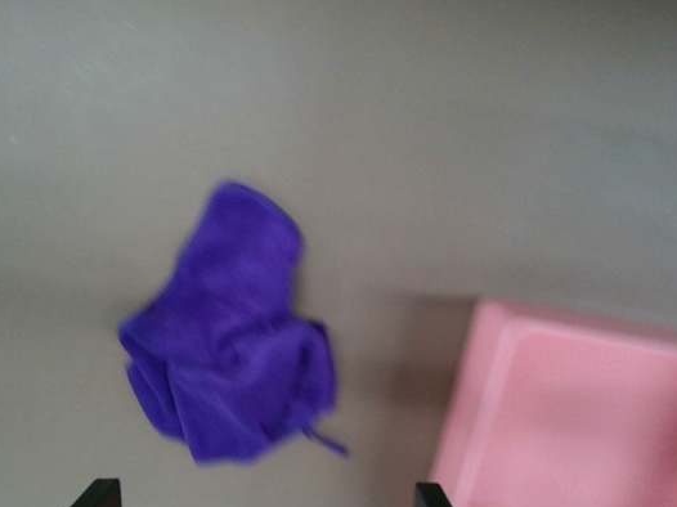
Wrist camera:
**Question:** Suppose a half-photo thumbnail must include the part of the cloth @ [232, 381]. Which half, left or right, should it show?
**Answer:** Left.

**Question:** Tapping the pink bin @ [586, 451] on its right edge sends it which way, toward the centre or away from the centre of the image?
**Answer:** Toward the centre.

